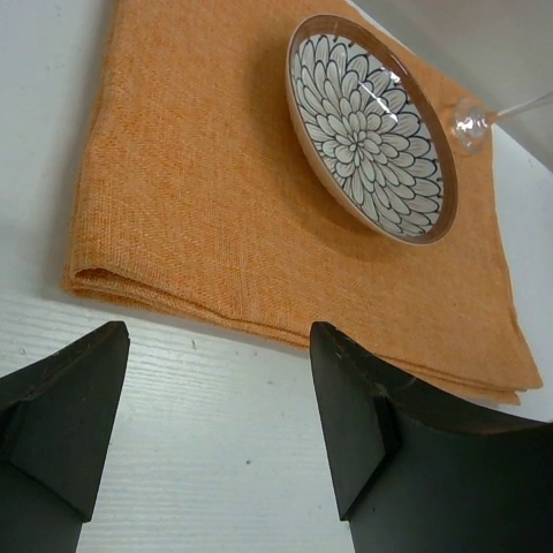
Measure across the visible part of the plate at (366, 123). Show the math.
Real size ≈ 19.9 cm
Edges: (299, 25), (437, 238)
Size in the image = √((437 − 299)² + (238 − 25)²) = 254 px
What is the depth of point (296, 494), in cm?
26.4
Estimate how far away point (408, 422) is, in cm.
6.9
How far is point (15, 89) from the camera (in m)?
0.234
